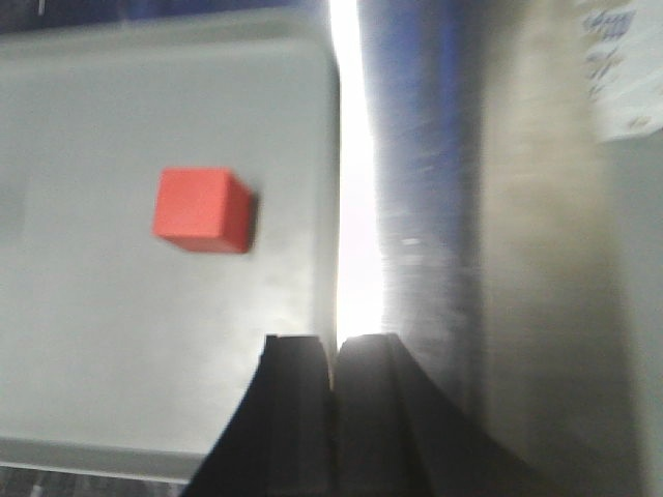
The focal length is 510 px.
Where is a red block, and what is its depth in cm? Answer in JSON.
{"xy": [202, 210], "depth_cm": 25.2}
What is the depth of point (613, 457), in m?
0.220
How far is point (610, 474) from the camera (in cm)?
21.8
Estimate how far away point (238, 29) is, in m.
0.340
